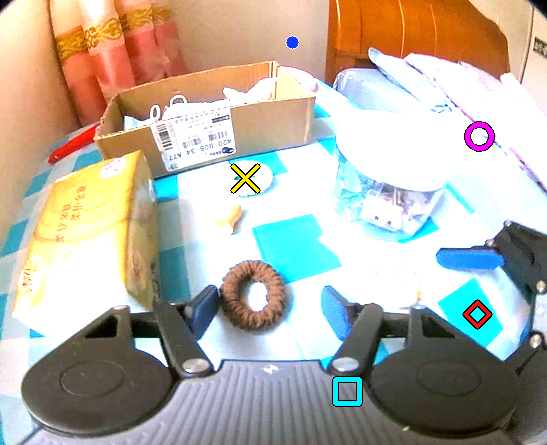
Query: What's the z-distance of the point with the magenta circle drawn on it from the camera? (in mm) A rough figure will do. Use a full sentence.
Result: Looking through the camera, the point with the magenta circle drawn on it is about 576 mm away.
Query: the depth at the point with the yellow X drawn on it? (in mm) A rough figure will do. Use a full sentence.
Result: The point with the yellow X drawn on it is at a depth of 245 mm.
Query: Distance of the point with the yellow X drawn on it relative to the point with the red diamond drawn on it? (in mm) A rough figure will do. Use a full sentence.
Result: The Euclidean distance from the point with the red diamond drawn on it to the point with the yellow X drawn on it measures 245 mm.
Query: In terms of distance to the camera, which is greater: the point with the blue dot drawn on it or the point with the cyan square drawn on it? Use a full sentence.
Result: Of the point with the blue dot drawn on it and the point with the cyan square drawn on it, the one with the larger depth is the point with the blue dot drawn on it.
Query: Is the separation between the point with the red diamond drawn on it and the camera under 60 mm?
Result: nope
